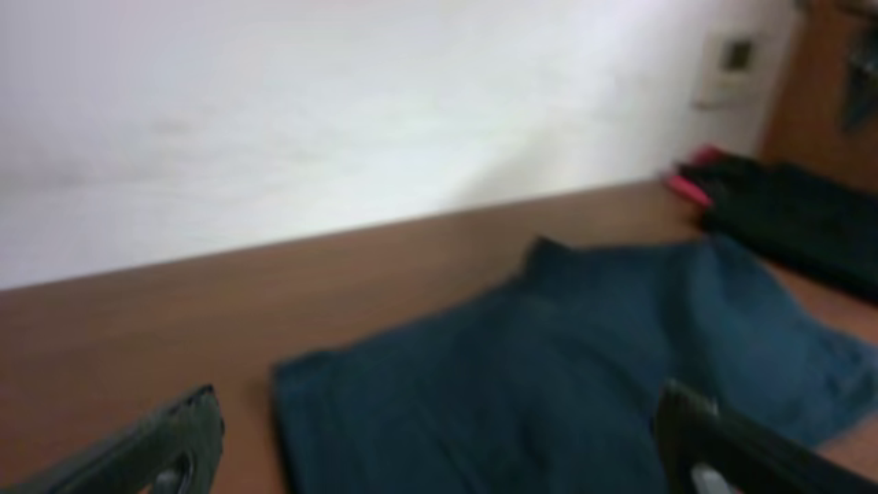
(1) The gripper tips — how far from the navy cloth at (491, 400)?
Solution: 11.1in.
